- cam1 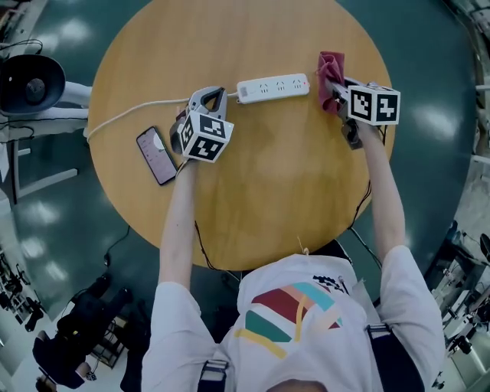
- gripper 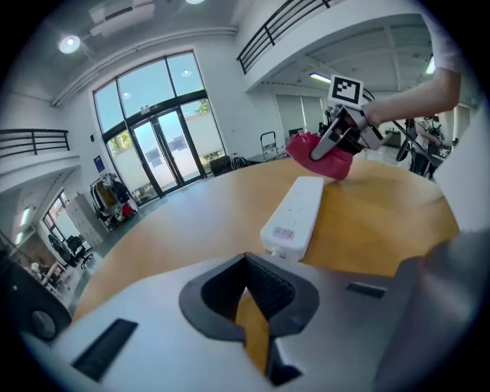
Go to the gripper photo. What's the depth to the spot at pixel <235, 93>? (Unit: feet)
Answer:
10.0 feet
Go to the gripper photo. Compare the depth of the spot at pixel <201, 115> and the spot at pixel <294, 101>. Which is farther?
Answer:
The spot at pixel <294, 101>
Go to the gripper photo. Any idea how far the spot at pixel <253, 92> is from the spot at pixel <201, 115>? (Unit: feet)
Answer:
6.5 feet
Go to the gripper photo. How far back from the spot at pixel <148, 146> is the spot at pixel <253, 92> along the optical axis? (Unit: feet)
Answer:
1.7 feet
